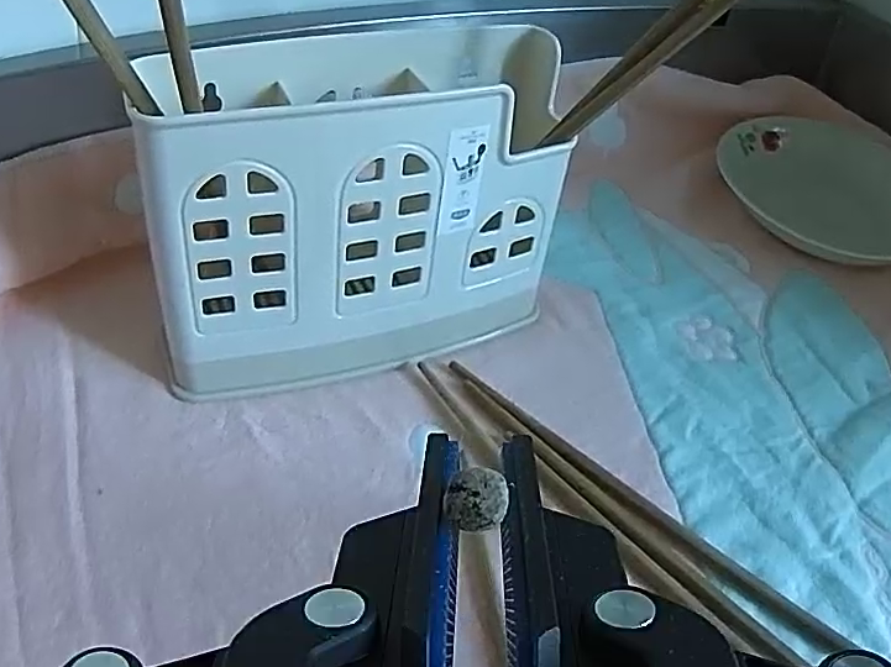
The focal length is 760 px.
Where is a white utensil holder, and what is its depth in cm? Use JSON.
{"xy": [360, 211], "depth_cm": 29.9}
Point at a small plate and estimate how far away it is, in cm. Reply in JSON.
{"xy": [840, 195], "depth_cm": 53.6}
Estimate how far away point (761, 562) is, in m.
0.291
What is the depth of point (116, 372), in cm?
32.9
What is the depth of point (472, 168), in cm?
31.3
